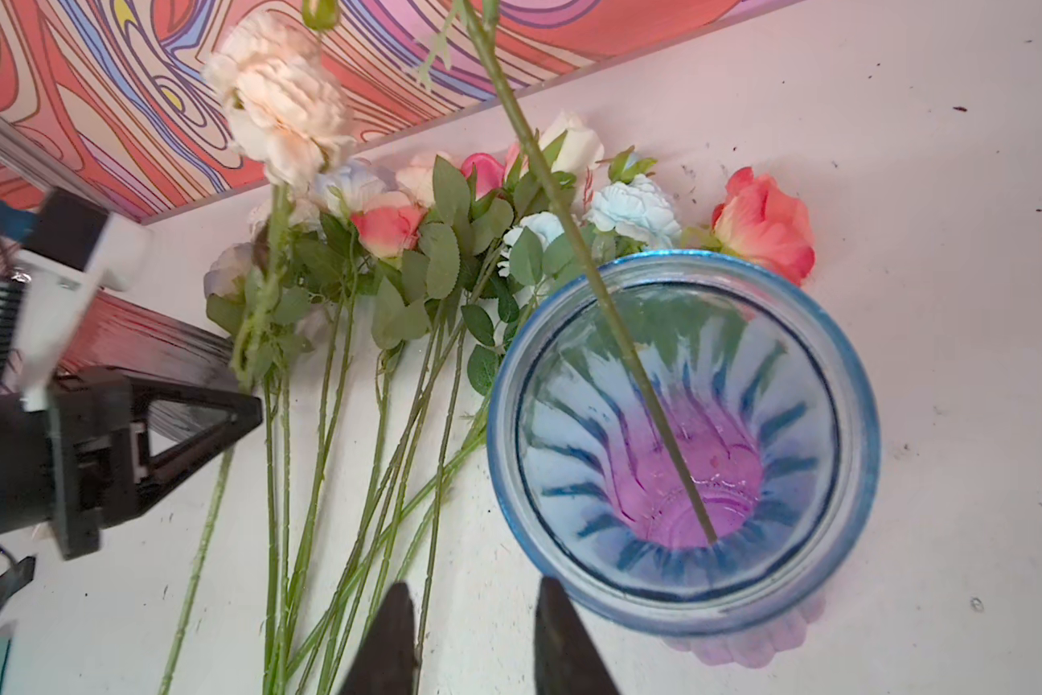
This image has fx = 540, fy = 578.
When rendering a z-buffer whose values increase with distance from the camera, which has the larger value, the pink rose seen at 760,216 or the vase? the pink rose
With y growing downward, would a filter keeping objects whose y is smaller than the y of the vase keep the pink rose seen at 760,216? yes
Would a gripper entering from the left border of the photo reach the pink rose seen at 760,216 sooner than one entering from the right border? no
Bucketing x into two bins where bin 0 is the left half, which does the vase fall in, column 1 or column 0? column 1
